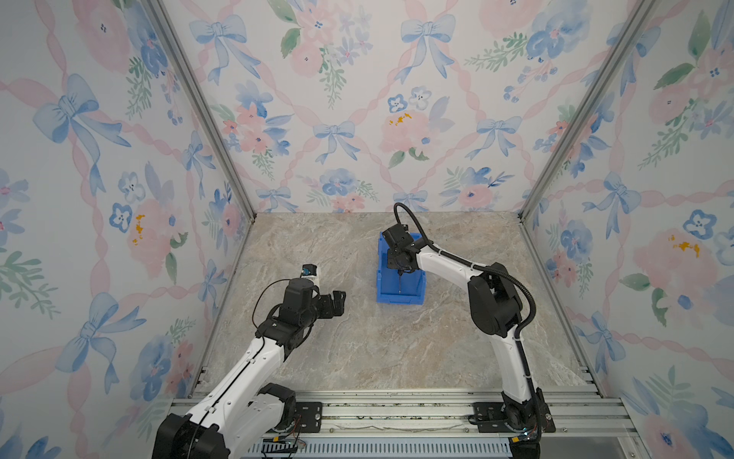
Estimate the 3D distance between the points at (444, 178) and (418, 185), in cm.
10.5
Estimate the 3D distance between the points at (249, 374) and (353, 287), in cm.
53.8
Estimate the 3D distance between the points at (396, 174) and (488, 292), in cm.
66.7
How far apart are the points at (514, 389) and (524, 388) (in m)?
0.021
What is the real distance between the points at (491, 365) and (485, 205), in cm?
66.8
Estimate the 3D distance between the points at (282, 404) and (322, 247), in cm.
59.1
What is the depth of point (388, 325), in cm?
91.8
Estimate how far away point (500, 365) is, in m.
0.642
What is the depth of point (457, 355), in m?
0.863
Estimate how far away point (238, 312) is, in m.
0.952
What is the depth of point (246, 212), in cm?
121.6
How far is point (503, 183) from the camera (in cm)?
113.7
